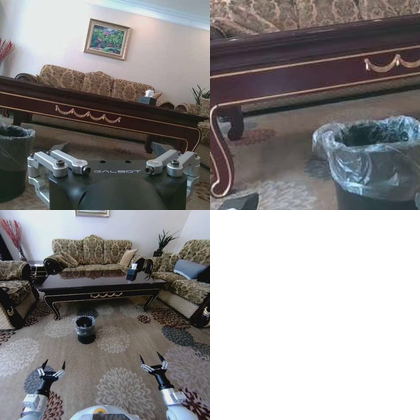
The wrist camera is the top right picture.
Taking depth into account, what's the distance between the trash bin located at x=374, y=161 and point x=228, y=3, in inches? Around 95.8 inches, point to point.
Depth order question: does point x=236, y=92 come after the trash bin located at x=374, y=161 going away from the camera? yes
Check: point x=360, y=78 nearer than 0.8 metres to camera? no
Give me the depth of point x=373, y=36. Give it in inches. Maybe 44.6 inches.
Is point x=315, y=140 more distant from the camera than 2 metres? no
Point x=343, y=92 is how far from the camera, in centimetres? Point x=343, y=92 sits about 239.3 centimetres away.
